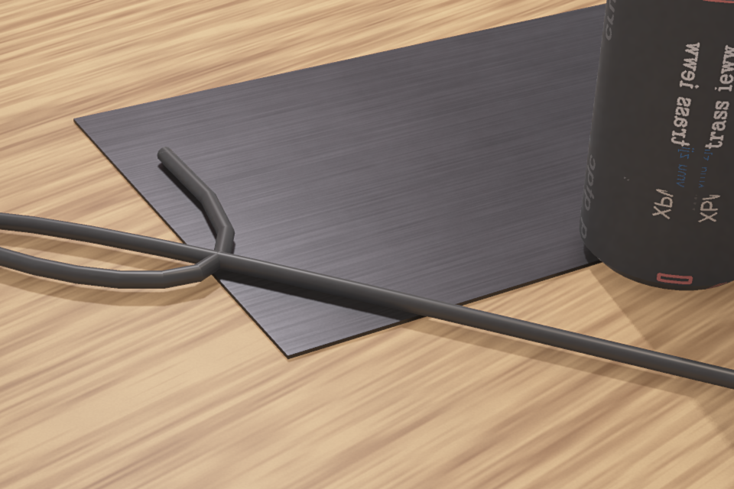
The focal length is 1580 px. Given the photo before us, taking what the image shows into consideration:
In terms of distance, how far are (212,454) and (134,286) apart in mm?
99

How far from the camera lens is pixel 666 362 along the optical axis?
0.553 m

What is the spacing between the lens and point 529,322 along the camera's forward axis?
1.868ft

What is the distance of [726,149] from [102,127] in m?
0.281

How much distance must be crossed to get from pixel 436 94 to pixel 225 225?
16.3cm

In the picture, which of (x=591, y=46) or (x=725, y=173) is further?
(x=591, y=46)

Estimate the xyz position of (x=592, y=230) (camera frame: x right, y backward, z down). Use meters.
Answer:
(0.087, -0.609, -0.005)

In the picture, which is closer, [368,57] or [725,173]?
[725,173]

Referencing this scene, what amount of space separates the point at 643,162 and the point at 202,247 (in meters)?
0.169

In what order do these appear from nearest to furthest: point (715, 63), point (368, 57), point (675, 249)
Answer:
point (715, 63), point (675, 249), point (368, 57)

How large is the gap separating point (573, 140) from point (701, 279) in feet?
0.428

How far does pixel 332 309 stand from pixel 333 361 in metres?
0.030

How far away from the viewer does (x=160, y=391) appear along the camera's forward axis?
54.1cm

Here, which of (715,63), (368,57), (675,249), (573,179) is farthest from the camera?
(368,57)

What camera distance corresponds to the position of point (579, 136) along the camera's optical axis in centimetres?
70.9

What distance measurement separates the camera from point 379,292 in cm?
58.4

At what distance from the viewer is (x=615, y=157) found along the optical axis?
1.920 feet

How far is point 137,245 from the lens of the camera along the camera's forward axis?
609 mm

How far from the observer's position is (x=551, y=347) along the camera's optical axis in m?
0.572

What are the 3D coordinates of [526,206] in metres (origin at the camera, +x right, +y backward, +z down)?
(0.066, -0.654, -0.016)

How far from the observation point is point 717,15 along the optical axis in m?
0.538

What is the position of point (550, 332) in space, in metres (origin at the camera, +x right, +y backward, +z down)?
(0.066, -0.565, 0.032)

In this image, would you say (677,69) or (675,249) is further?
(675,249)
